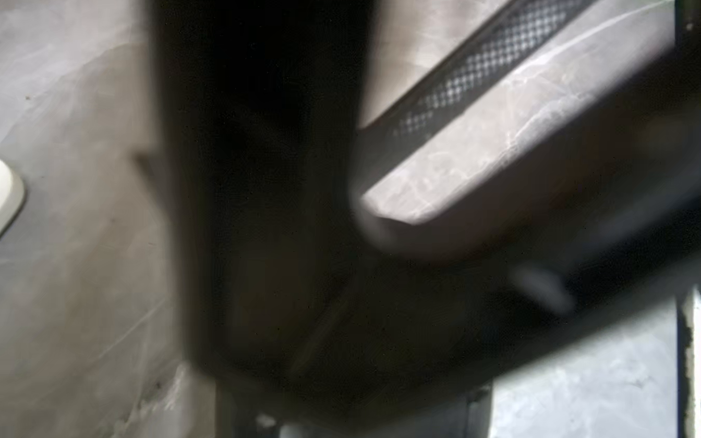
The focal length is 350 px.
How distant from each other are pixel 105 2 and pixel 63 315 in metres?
0.113

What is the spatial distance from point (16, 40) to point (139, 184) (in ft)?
0.233

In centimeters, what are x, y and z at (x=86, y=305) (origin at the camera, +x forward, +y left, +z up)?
(10.2, 7.9, -2.4)

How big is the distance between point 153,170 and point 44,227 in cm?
3.6

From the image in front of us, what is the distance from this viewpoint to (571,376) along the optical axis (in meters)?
0.115

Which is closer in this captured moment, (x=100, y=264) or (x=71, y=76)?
(x=100, y=264)

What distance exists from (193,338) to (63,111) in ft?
0.288

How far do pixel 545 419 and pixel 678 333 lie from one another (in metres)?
0.063

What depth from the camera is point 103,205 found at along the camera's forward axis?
11.4cm

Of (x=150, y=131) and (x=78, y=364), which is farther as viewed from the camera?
(x=150, y=131)

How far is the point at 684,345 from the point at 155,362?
180 mm

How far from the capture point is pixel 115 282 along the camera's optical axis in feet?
0.346

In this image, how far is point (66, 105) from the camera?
12.4cm

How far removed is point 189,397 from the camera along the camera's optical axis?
97mm

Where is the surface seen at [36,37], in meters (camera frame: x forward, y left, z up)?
(0.132, 0.114, 0.061)

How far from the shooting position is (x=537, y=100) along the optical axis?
156mm

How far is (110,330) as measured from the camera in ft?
0.329

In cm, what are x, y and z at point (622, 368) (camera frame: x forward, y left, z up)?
(11.9, -9.4, -4.9)

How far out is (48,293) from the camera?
10.2 cm

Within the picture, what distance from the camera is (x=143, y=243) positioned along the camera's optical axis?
111 millimetres

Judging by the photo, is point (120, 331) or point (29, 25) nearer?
point (120, 331)
